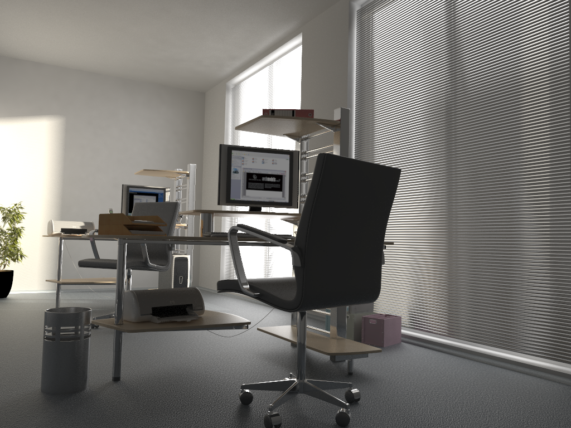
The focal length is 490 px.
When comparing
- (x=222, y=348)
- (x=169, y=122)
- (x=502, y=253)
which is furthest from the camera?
(x=169, y=122)

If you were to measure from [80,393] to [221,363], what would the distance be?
2.79 ft

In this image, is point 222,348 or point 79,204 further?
point 79,204

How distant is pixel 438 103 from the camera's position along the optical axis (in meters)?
3.61

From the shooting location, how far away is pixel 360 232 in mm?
2037

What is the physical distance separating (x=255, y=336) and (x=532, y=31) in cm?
277

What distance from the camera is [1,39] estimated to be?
5749mm

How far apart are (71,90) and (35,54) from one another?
627 millimetres

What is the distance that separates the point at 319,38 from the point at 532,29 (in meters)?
2.33

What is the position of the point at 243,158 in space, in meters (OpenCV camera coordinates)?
(-0.26, -0.34, 3.06)

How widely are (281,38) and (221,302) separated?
3.08m

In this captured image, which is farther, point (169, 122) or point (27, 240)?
point (169, 122)

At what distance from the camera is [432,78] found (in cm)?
367

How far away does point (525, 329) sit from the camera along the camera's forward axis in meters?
2.93

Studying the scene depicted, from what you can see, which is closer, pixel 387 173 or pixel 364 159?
pixel 387 173

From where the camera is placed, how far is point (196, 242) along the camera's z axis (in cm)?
257

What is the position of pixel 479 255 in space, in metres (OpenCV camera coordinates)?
(1.27, 0.27, 3.24)

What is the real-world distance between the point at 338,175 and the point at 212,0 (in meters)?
3.52

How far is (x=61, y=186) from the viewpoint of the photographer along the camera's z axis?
6542mm

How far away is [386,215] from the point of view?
7.01ft

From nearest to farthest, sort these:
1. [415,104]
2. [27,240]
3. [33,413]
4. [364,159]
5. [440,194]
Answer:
1. [33,413]
2. [440,194]
3. [415,104]
4. [364,159]
5. [27,240]

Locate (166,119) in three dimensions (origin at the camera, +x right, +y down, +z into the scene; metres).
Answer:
(-1.76, -1.39, 7.29)

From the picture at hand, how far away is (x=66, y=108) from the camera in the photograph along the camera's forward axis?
260 inches
